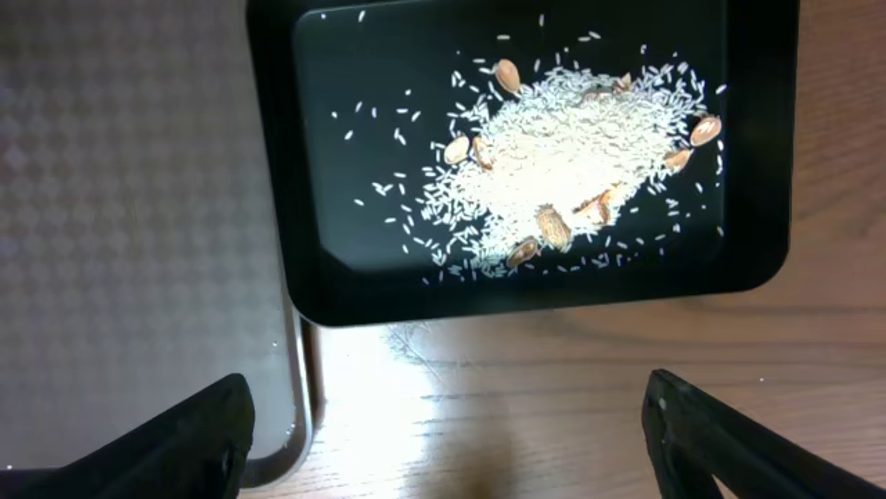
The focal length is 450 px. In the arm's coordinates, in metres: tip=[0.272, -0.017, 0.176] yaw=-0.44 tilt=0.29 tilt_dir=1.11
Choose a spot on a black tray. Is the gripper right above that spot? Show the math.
Black tray: at (337, 61)
Where the gripper would land: (438, 263)
Offset right in the picture: about -0.059 m
Offset up in the picture: about 0.118 m
Picture right, in the arm's axes = (cos(yaw), sin(yaw)) = (cos(-0.44), sin(-0.44)) = (0.905, -0.426)
Picture up, in the arm's axes = (-sin(yaw), cos(yaw)) = (0.426, 0.905)
Move = offset right * picture right + offset up * picture up = -0.059 * (0.905, -0.426) + 0.118 * (0.426, 0.905) = (-0.003, 0.132) m
New position = tip + move = (0.272, -0.017) + (-0.003, 0.132) = (0.269, 0.115) m
Distance to move = sqrt((-0.003)^2 + 0.132^2) = 0.132 m
Lined up (within 0.02 m)? 0.132 >= 0.02, so no
